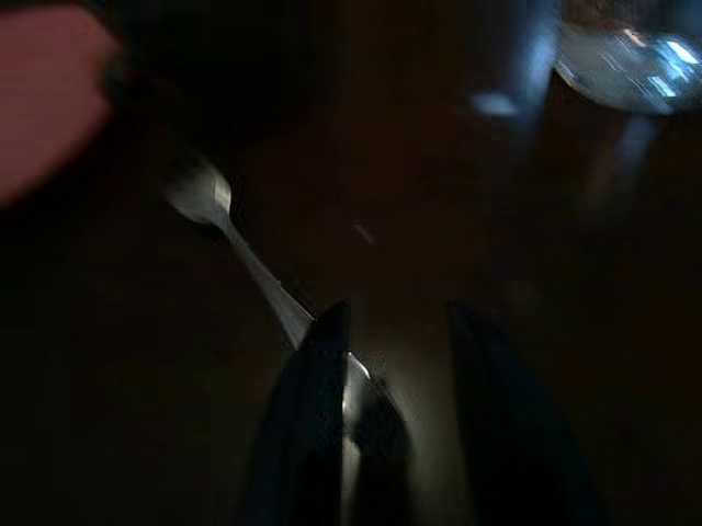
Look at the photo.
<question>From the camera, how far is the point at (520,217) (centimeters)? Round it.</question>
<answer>17 centimeters.</answer>
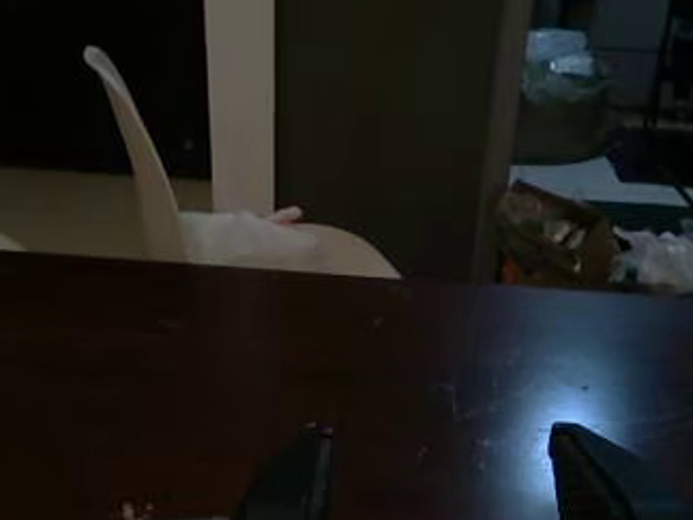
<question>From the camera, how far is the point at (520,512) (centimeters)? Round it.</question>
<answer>36 centimeters.</answer>
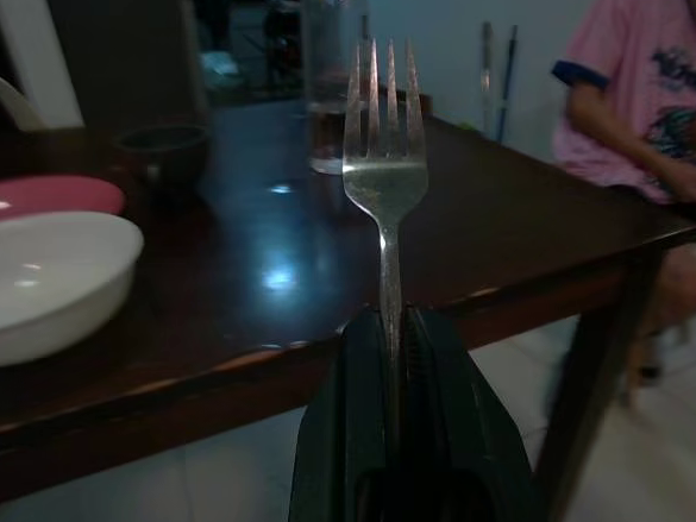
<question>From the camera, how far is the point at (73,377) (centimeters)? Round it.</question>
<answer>29 centimeters.</answer>
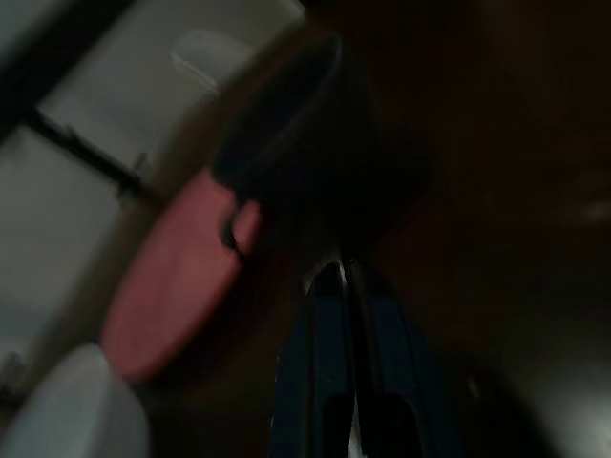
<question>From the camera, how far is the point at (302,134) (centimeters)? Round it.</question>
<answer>18 centimeters.</answer>
